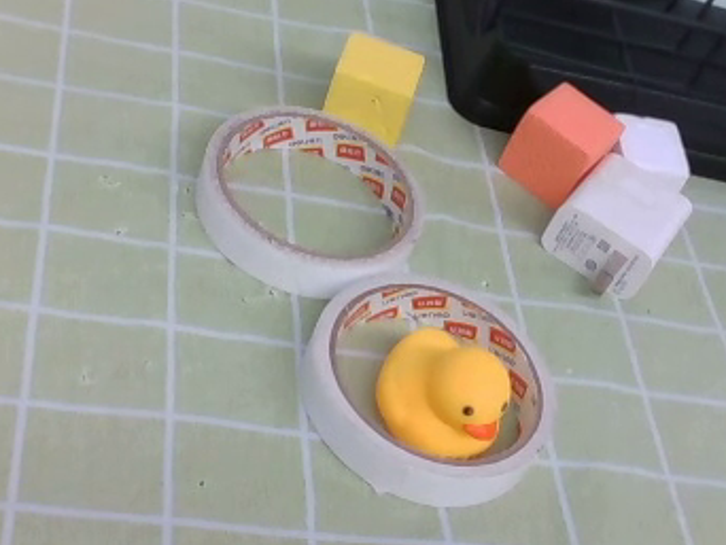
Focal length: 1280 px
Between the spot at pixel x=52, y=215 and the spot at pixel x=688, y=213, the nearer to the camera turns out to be the spot at pixel x=52, y=215.
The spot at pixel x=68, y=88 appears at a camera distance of 534 mm.
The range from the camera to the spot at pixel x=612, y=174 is 566 mm.
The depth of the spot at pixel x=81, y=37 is 559 mm.
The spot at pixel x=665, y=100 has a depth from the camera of 613 mm.
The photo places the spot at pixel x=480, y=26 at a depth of 608 mm.
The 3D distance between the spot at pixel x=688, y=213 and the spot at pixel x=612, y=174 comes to 37 mm.
